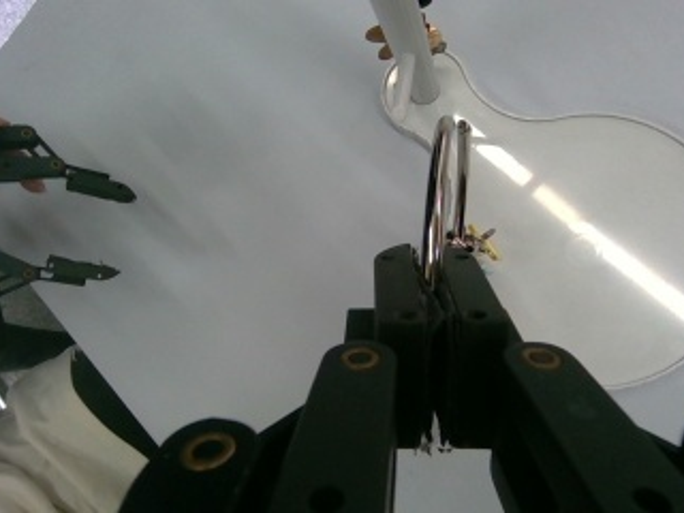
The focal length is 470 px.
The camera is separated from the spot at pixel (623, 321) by 0.263 m.
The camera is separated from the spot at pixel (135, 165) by 0.386 m.
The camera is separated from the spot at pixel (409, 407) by 0.080 m.
